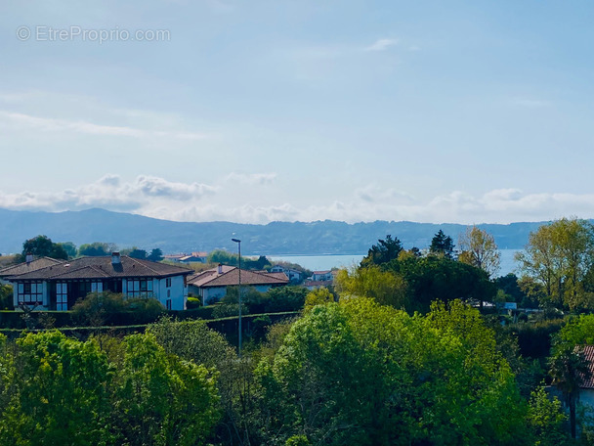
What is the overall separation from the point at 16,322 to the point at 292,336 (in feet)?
89.6

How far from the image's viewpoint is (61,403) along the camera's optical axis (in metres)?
23.4

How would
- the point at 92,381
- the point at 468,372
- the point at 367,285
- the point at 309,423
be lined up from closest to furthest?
the point at 92,381
the point at 309,423
the point at 468,372
the point at 367,285

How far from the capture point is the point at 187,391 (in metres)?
25.6

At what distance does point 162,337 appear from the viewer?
34.3 m

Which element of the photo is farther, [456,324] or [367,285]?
[367,285]

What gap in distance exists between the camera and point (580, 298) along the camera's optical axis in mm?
64062

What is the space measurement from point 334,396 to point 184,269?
127ft

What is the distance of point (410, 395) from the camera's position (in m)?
35.2

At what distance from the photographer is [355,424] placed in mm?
31141

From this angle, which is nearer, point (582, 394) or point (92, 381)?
point (92, 381)

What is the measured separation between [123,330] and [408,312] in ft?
69.9

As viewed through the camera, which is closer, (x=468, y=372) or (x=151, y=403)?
(x=151, y=403)

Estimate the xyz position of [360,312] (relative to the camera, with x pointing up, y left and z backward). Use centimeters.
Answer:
(-443, -317, -3609)

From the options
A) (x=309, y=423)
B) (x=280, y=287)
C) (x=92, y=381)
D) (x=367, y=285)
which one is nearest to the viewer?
(x=92, y=381)

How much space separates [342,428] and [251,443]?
3.84m

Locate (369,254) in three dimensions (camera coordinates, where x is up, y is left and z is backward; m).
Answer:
(-3.42, -7.85, -78.56)

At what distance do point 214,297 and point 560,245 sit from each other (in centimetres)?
3221

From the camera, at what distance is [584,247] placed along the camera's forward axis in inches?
2638

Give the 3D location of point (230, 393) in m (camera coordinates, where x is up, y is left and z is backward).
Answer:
(-6.86, 2.69, -29.34)

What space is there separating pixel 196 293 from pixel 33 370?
159ft

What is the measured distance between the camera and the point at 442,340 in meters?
35.3

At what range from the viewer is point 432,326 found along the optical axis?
133ft
